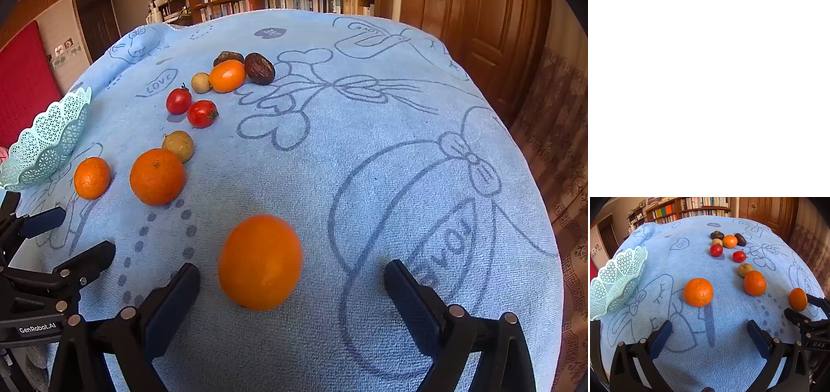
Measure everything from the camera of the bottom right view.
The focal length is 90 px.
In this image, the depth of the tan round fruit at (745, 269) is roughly 14 cm.
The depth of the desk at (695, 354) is 9 cm.
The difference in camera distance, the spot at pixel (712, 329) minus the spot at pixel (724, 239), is -10 cm.
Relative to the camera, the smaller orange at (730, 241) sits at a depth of 20 cm.
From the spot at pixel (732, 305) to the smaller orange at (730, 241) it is 17 cm.
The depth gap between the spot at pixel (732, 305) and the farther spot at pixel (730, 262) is 6 cm.
